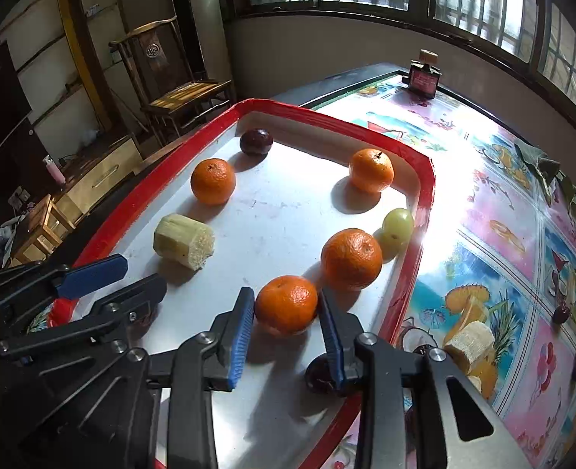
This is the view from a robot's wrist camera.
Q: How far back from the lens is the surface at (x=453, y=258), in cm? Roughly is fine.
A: It's roughly 15 centimetres from the lens.
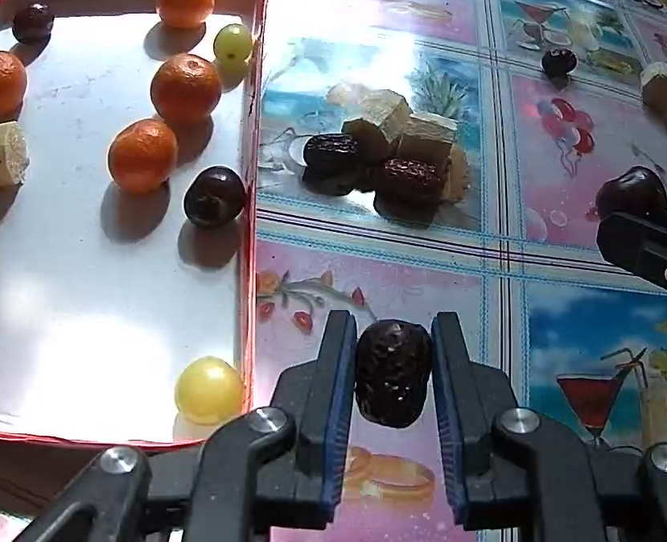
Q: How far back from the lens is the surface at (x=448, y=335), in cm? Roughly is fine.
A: It's roughly 11 centimetres from the lens.
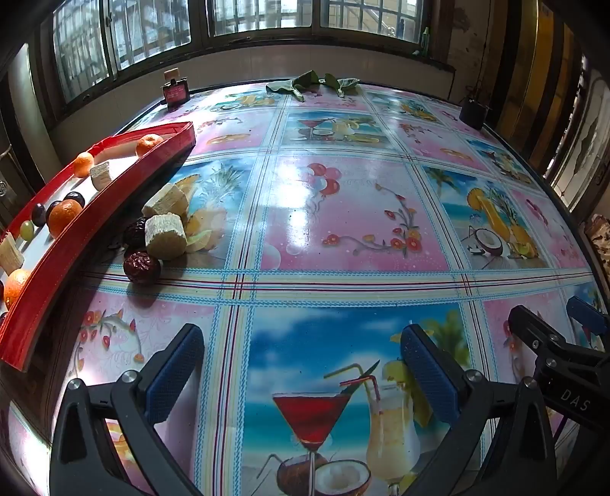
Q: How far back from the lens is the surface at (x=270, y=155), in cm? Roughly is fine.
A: It's roughly 21 centimetres from the lens.
